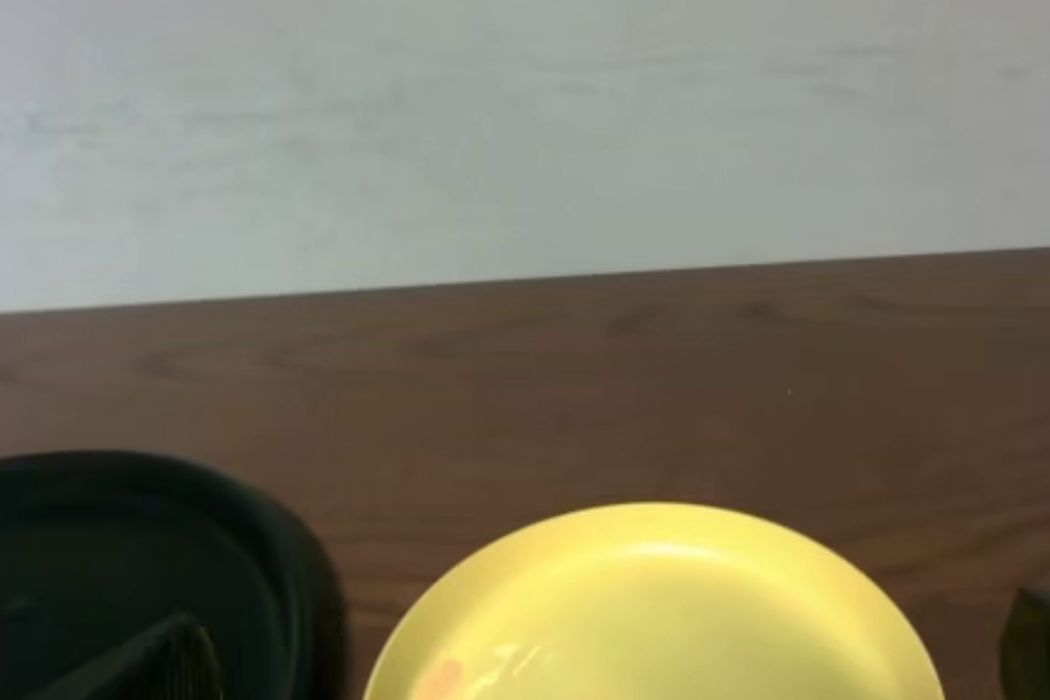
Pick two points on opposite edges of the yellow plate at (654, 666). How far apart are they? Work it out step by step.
Physical size ≈ 18.9 cm
Opposite edges: (378, 663), (928, 663)
Size in pixels = 928 − 378 = 550 px
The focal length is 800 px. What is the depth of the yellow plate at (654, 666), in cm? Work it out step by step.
Distance from the camera = focal length × physical size / size in pixels = 800 × 18.9 / 550 = 27.5 cm
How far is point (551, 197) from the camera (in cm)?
58.7
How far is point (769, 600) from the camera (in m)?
0.311
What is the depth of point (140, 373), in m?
0.536
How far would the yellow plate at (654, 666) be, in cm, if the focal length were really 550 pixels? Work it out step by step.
Distance from the camera = focal length × physical size / size in pixels = 550 × 18.9 / 550 = 18.9 cm
